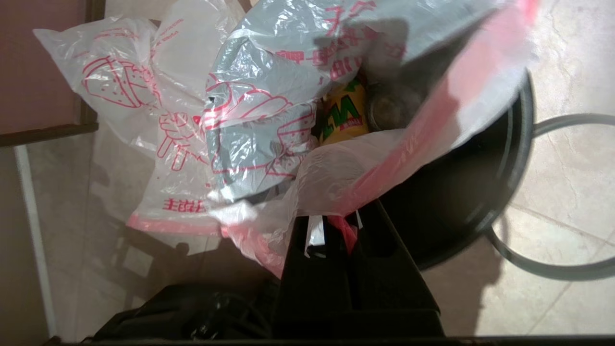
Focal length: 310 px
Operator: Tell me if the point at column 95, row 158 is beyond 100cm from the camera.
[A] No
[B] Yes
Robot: [A] No
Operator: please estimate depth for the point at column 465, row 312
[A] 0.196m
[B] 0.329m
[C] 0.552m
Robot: [C] 0.552m
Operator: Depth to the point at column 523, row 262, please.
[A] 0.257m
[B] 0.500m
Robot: [B] 0.500m
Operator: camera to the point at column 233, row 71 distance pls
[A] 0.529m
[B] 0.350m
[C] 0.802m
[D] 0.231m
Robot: [D] 0.231m
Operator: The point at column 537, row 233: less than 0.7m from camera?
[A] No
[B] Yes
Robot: [B] Yes
